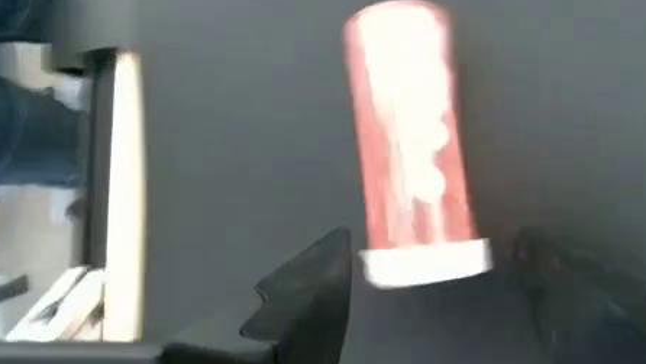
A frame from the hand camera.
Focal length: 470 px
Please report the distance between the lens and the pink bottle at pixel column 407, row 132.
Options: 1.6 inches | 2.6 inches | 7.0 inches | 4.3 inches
4.3 inches
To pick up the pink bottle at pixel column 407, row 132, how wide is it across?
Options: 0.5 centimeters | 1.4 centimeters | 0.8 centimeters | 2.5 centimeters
2.5 centimeters
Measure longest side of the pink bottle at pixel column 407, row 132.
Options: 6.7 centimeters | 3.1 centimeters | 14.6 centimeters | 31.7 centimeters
6.7 centimeters
